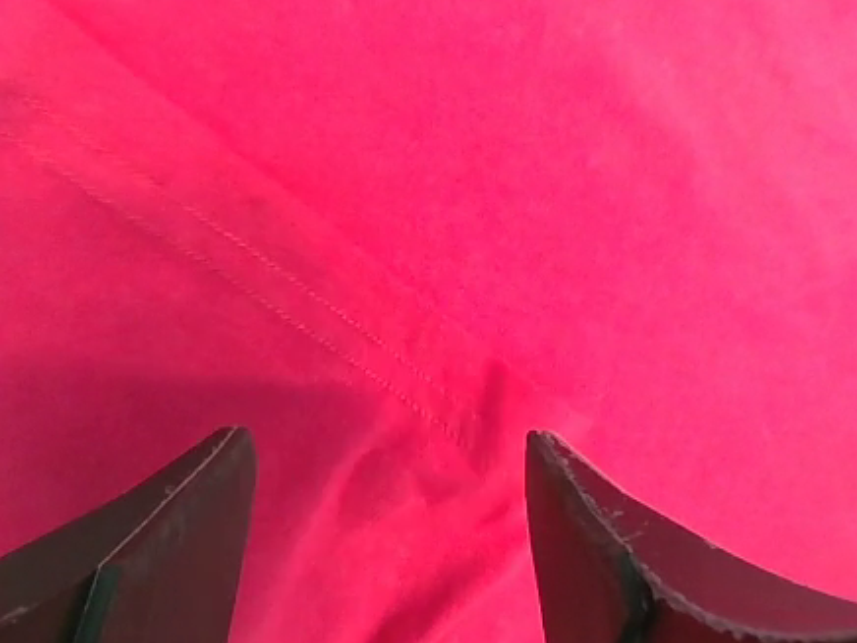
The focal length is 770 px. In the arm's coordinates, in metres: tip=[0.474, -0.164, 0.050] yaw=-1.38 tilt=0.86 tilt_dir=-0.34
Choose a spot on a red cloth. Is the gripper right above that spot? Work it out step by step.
Red cloth: pixel (166, 124)
Where the gripper would land: (316, 406)
Error right in the image ≈ -0.033 m
Error up in the image ≈ 0.061 m
Image right, in the arm's axes = (cos(yaw), sin(yaw)) = (cos(-1.38), sin(-1.38)) = (0.190, -0.982)
Image up, in the arm's axes = (-sin(yaw), cos(yaw)) = (0.982, 0.190)
Move = error right × image right + error up × image up = -0.033 × (0.190, -0.982) + 0.061 × (0.982, 0.190) = (0.054, 0.044) m
New position = tip + move = (0.474, -0.164) + (0.054, 0.044) = (0.528, -0.120) m
Length of the move = √(0.054² + 0.044²) = 0.070 m
Lined up (within 0.02 m)? 0.070 ≥ 0.02, so no
